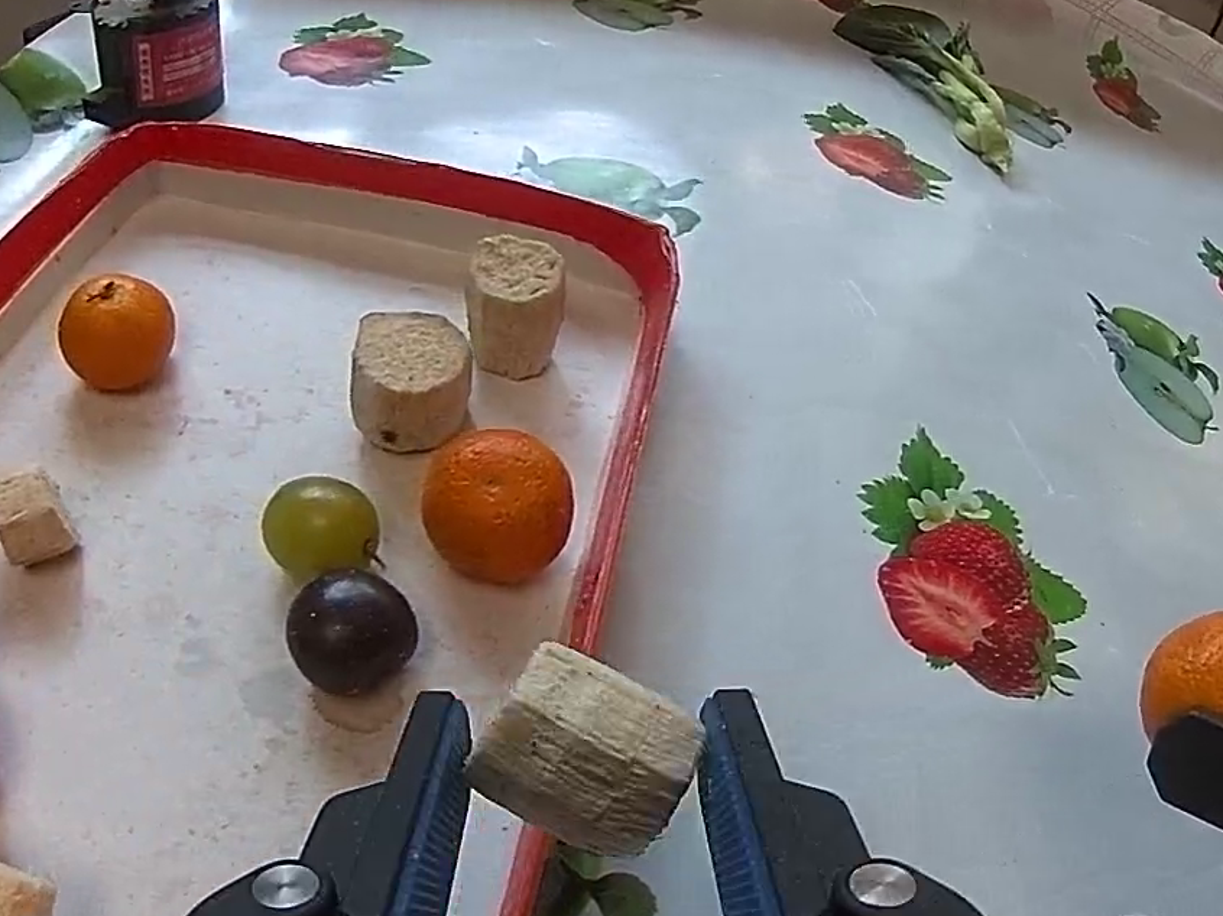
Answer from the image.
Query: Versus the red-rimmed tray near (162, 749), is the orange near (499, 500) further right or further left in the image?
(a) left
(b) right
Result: b
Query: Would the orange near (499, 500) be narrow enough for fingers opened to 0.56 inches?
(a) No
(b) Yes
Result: a
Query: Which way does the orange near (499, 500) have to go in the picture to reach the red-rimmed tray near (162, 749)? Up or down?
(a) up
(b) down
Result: b
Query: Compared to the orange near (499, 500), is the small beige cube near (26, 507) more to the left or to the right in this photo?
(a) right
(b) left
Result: b
